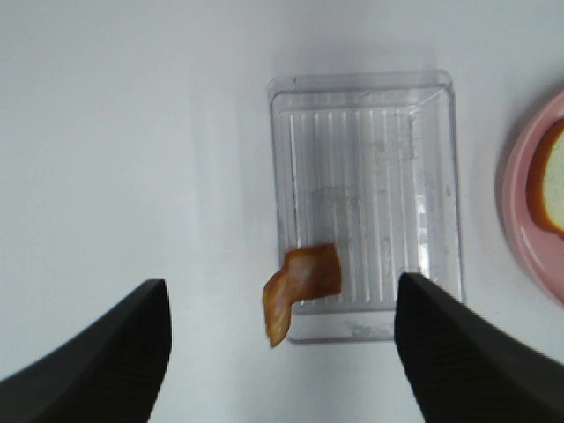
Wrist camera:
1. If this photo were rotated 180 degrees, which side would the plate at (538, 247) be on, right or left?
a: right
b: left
b
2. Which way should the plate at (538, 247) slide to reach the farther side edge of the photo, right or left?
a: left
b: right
a
